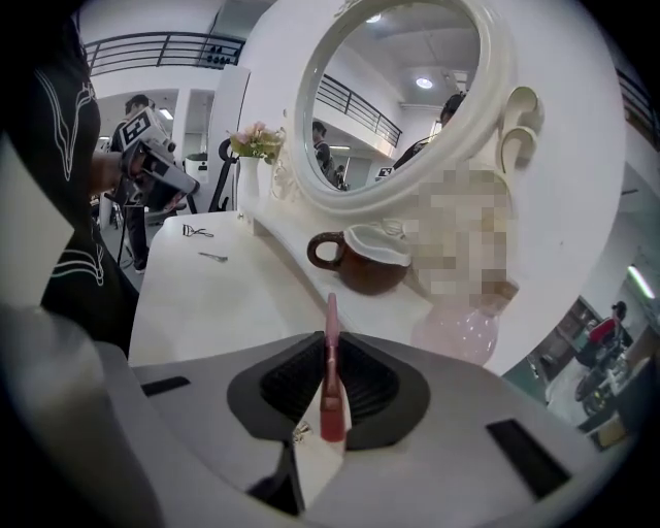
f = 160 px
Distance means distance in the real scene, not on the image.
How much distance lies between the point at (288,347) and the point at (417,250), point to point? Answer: 0.202 m
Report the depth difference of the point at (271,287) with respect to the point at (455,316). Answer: 0.172 m
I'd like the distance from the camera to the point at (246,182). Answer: 0.517 m
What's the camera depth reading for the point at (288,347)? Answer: 0.087 m
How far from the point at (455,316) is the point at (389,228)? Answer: 0.163 m
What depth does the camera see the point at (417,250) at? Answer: 0.206 m
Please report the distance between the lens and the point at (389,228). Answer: 0.244 m
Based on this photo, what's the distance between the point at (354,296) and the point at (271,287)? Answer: 0.179 m
